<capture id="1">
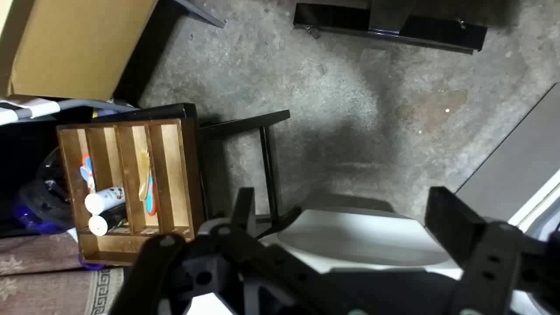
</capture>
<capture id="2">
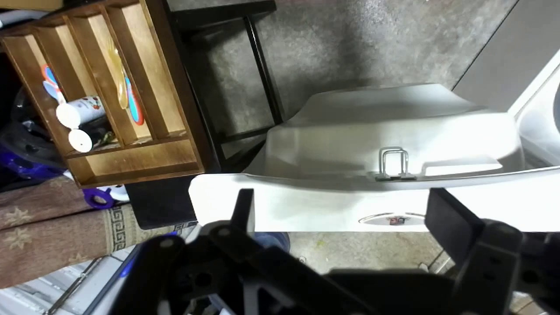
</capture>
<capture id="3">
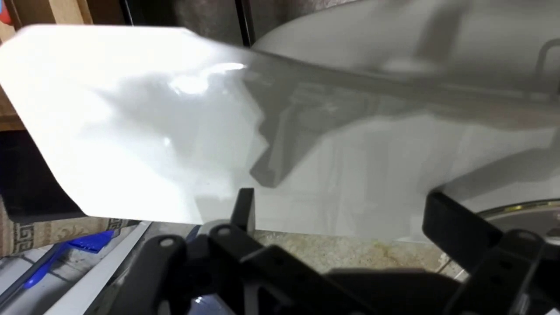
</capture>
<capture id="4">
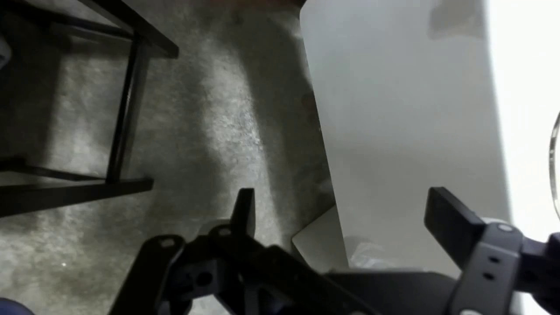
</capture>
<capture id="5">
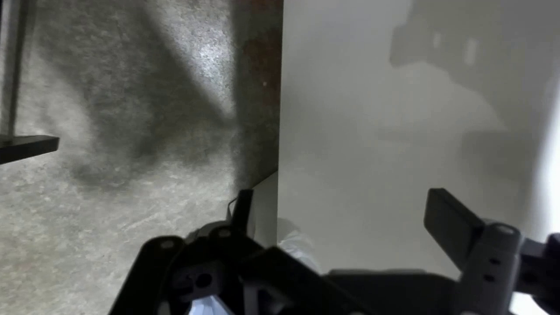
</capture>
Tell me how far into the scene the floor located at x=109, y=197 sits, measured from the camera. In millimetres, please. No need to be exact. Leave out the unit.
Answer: 892
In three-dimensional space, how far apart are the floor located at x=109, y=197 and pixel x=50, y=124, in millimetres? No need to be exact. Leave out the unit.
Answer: 236
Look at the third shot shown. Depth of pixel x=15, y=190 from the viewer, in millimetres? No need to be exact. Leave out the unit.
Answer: 390
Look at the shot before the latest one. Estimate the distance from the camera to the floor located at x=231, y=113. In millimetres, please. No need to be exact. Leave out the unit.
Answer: 1005
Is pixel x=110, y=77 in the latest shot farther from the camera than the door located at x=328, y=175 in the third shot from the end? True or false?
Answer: True.
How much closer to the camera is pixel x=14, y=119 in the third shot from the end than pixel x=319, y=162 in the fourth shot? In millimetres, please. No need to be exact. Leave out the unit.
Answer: 717
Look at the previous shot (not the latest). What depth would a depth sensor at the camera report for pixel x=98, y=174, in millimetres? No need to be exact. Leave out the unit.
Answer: 938
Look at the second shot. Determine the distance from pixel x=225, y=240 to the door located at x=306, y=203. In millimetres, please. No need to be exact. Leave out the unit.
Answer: 280
